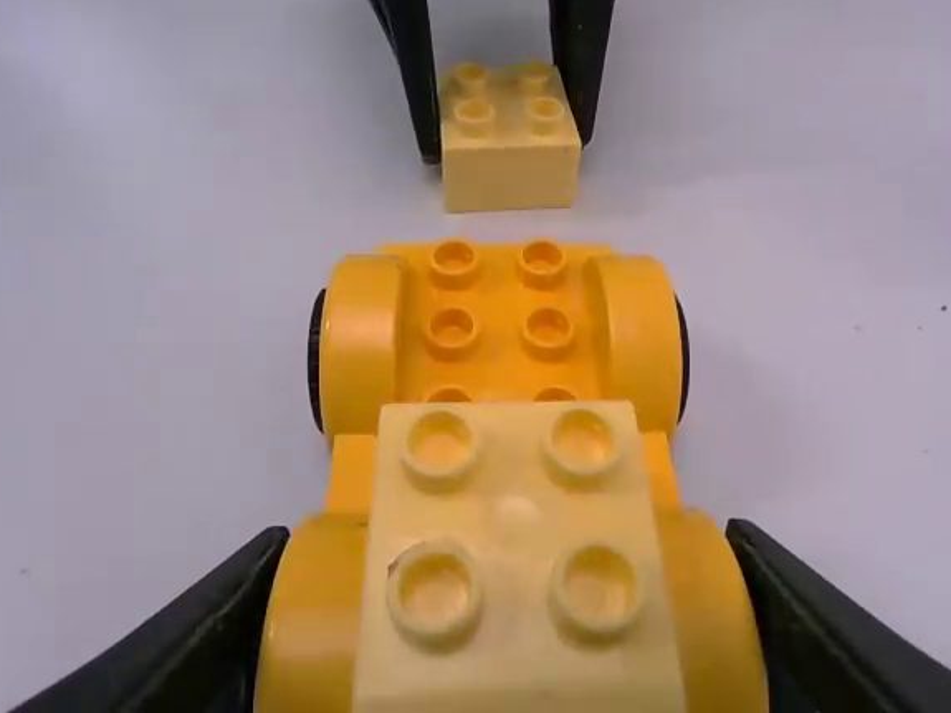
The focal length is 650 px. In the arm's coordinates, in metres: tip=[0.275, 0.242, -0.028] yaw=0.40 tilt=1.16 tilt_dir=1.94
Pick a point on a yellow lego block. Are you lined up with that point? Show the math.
Yellow lego block: at (510, 133)
Where the gripper would land, going straight down: (511, 561)
Error right in the image ≈ 0.000 m
Error up in the image ≈ 0.095 m
Image right, in the arm's axes = (cos(yaw), sin(yaw)) = (cos(0.40), sin(0.40)) = (0.921, 0.389)
Image up, in the arm's axes = (-sin(yaw), cos(yaw)) = (-0.389, 0.921)
Move = error right × image right + error up × image up = 0.000 × (0.921, 0.389) + 0.095 × (-0.389, 0.921) = (-0.037, 0.087) m
Goal = tip + move = (0.275, 0.242) + (-0.037, 0.087) = (0.238, 0.329) m
Length of the move = √((-0.037)² + 0.087²) = 0.095 m
Lined up (within 0.02 m)? 0.095 ≥ 0.02, so no
